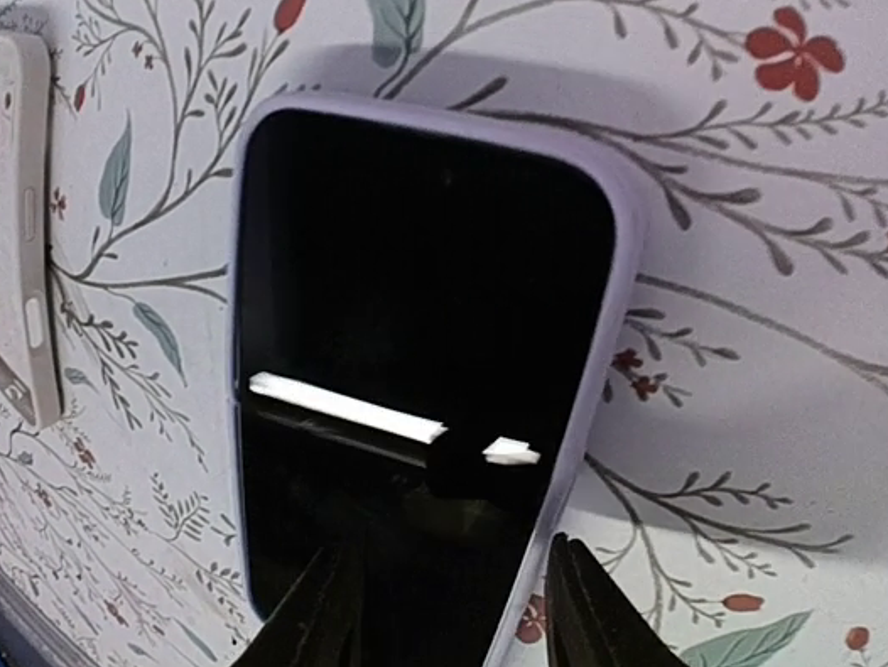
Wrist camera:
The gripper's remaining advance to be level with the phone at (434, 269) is 20 millimeters.
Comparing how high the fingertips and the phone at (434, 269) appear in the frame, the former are lower.
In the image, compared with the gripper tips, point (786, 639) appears lower.
